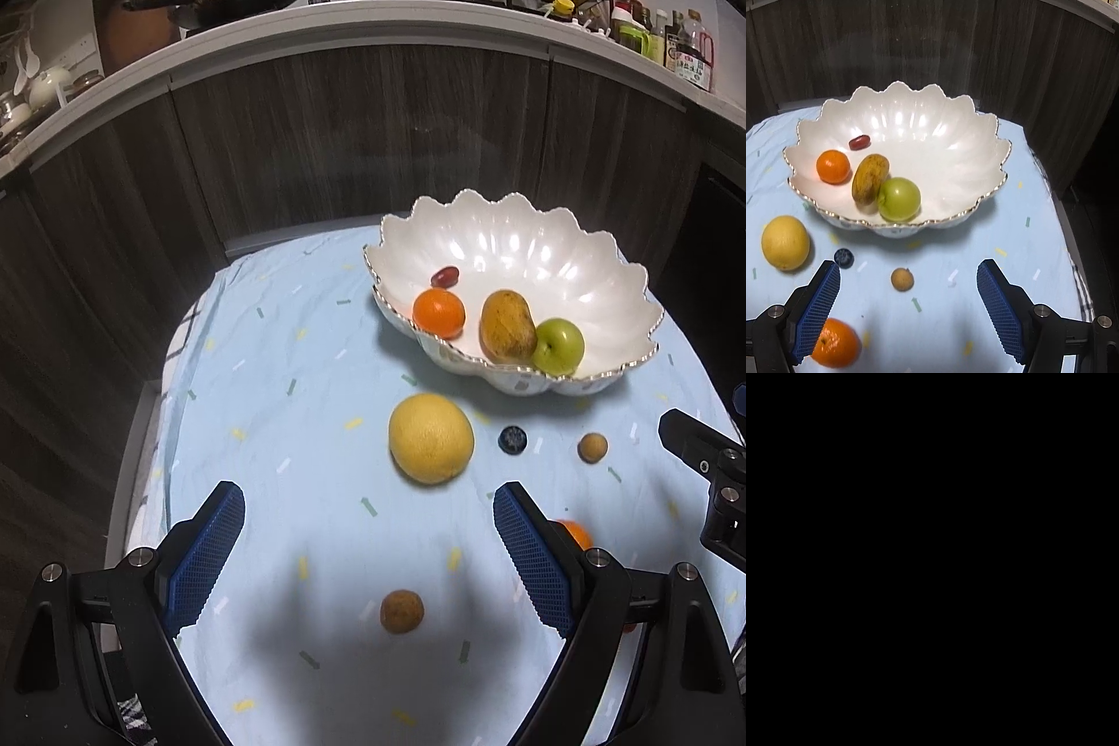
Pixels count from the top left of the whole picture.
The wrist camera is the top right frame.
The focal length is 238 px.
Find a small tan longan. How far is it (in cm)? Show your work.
Pixel: (902, 279)
Opposite edges: (896, 268), (908, 290)
Apparent span = sqrt((908 - 896)^2 + (290 - 268)^2) = 25 px
True span ≈ 2.4 cm
Depth = focal length * true span / apparent span = 238 * 2.4 / 25 = 22.8 cm
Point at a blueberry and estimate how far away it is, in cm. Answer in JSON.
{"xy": [843, 257], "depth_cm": 23.8}
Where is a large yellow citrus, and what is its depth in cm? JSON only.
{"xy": [785, 242], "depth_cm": 21.2}
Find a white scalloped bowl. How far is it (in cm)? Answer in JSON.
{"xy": [943, 143], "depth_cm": 35.7}
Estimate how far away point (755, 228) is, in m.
0.267
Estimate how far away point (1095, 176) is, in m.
0.575
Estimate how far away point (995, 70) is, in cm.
49.6
